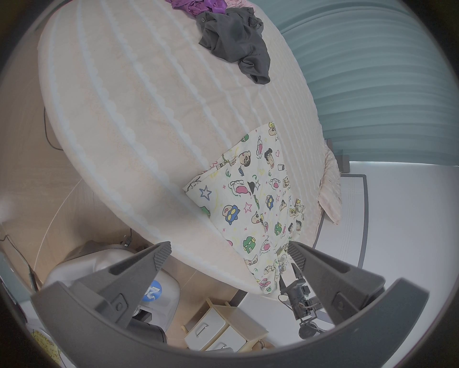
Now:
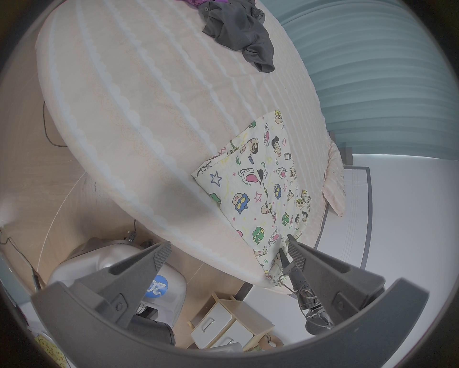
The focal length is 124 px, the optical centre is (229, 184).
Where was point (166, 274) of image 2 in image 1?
[160, 279]
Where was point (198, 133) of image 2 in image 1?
[190, 148]
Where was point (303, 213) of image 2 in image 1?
[297, 222]
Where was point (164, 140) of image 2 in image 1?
[158, 156]
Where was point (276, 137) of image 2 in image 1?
[269, 149]
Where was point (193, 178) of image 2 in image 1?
[184, 192]
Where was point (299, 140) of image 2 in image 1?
[294, 150]
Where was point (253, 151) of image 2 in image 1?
[245, 164]
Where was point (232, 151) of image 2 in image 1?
[221, 164]
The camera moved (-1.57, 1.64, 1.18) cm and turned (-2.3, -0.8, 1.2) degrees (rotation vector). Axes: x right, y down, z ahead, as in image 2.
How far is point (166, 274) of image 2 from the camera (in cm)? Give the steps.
Same point in image 1: (160, 279)
Lens distortion: too large to triangulate
Depth by eye ≈ 34.3 cm
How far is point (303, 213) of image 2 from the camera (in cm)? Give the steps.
Same point in image 1: (297, 222)
Lens distortion: too large to triangulate
Depth by eye ≈ 54.4 cm
